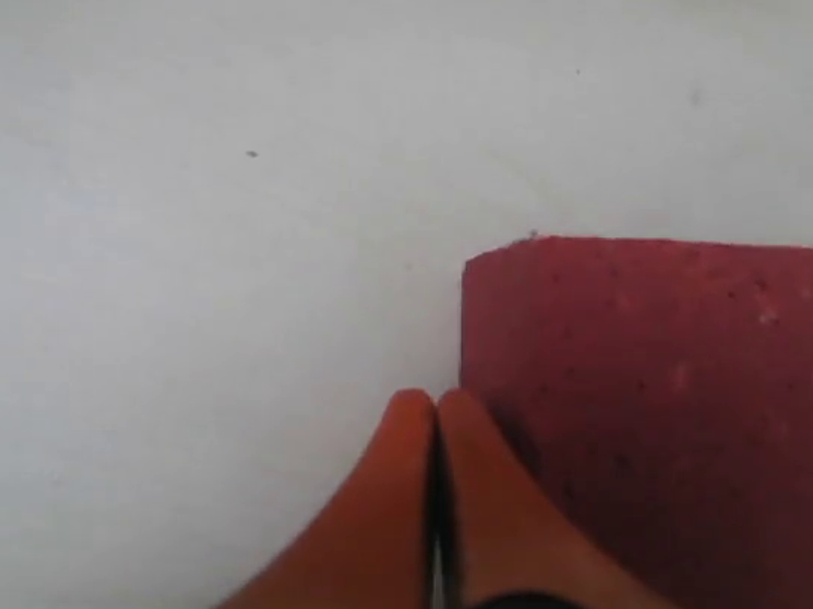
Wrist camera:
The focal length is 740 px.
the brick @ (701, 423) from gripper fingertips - 0.04 metres.
